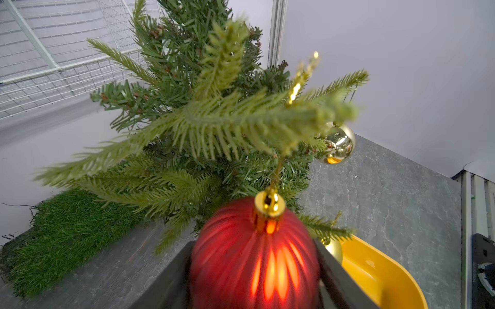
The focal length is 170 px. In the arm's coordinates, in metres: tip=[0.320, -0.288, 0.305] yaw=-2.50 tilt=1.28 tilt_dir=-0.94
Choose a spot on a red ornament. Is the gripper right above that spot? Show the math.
Red ornament: pixel (254, 256)
Spot straight below the gripper: (249, 250)
Gap right in the picture ~ 0.001 m
Gap up in the picture ~ -0.013 m
Picture right, in the arm's axes = (cos(yaw), sin(yaw)) = (cos(-2.50), sin(-2.50)) = (-0.801, -0.598)
Picture up, in the arm's axes = (-sin(yaw), cos(yaw)) = (0.598, -0.801)
Move = gap right * picture right + gap up * picture up = 0.001 * (-0.801, -0.598) + (-0.013) * (0.598, -0.801) = (-0.009, 0.010) m
Goal = tip + move = (0.320, -0.288) + (-0.009, 0.010) = (0.311, -0.278) m
Distance to move = sqrt((-0.009)**2 + 0.010**2) = 0.013 m
Lined up (within 0.02 m)? 0.013 < 0.02, so yes
